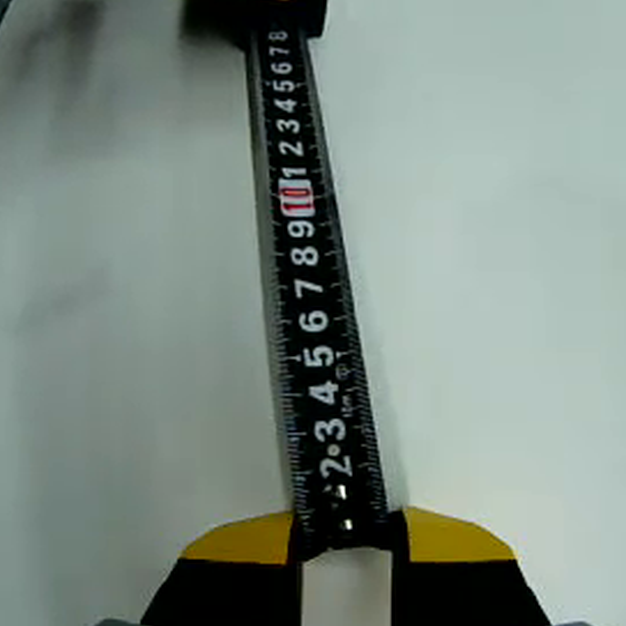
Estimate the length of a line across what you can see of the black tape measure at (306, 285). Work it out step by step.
Physical size ≈ 2.1 cm
Endpoints: (269, 291), (347, 279)
Size in pixels = √((347 − 269)² + (291 − 279)²) = 79 px
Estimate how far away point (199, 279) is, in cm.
15.3
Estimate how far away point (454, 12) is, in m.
0.191
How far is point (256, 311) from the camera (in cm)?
14.8
